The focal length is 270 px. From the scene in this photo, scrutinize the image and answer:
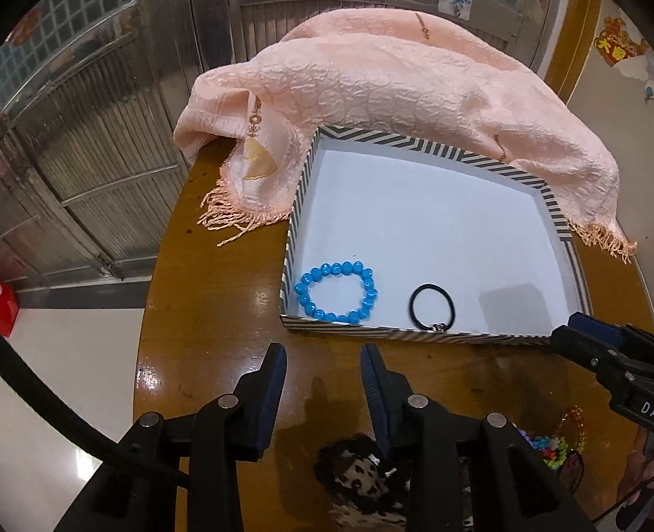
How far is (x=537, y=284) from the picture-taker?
0.765ft

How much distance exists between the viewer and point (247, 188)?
0.811 feet

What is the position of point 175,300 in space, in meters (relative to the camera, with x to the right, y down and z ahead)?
(-0.140, 0.030, 0.216)

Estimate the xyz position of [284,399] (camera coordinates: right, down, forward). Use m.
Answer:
(-0.031, 0.099, 0.180)

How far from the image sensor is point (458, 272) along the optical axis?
235mm

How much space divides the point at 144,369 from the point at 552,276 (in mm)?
448

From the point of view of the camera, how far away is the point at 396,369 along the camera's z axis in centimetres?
19.4

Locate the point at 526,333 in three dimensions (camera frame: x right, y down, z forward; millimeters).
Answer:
(200, 64, 206)

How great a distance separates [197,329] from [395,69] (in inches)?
13.35

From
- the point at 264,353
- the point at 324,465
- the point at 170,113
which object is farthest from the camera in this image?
the point at 170,113

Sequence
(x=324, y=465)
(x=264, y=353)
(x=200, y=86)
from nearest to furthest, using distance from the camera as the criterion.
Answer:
(x=324, y=465) → (x=264, y=353) → (x=200, y=86)

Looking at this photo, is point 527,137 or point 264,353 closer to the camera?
point 264,353

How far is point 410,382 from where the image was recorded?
0.188m

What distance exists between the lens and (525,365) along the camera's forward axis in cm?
19.2

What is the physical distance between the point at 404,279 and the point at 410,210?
82mm

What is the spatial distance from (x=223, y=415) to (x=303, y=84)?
11.76 inches

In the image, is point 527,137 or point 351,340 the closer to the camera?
point 351,340

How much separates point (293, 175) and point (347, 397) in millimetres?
224

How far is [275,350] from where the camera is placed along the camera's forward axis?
0.357 feet

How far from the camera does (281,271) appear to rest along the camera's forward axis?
0.235 meters

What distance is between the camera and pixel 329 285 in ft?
0.734

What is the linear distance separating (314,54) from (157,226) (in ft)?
2.869

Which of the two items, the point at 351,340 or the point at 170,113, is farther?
the point at 170,113
